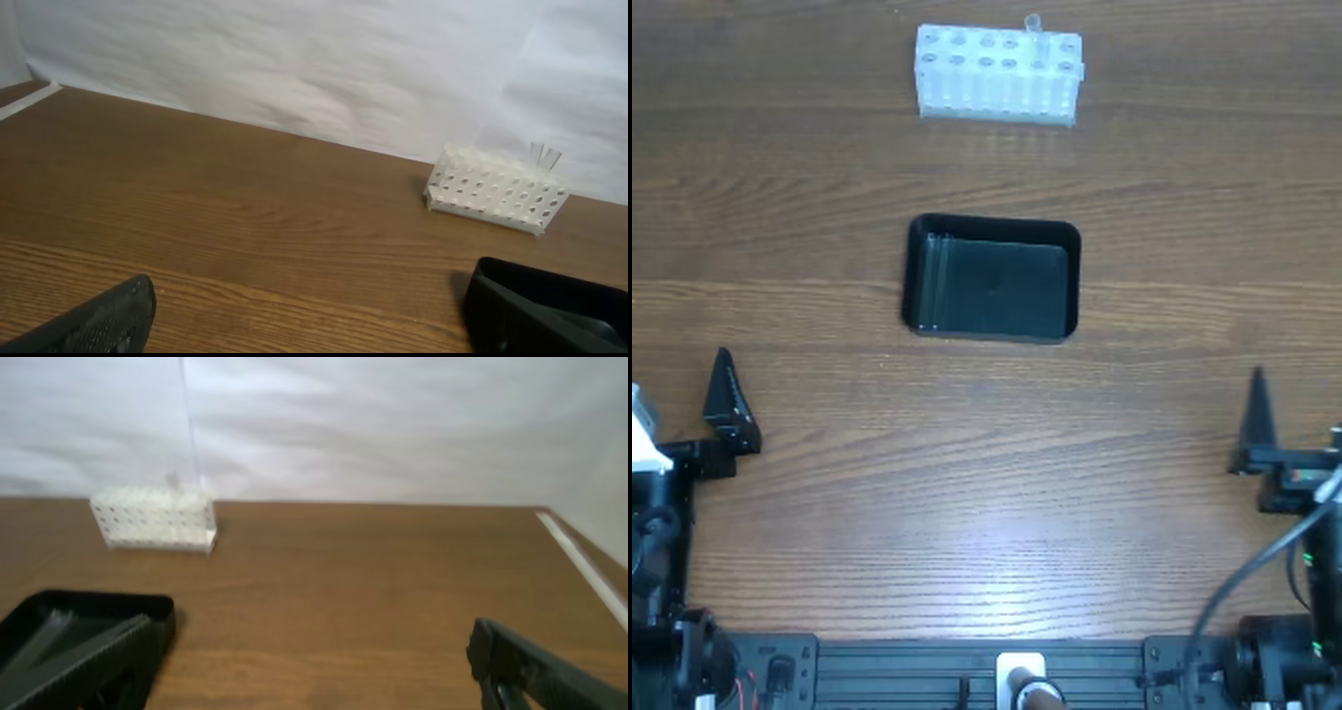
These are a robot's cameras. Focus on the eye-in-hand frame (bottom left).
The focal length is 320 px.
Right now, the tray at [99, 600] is 41.1 cm from the gripper tips.
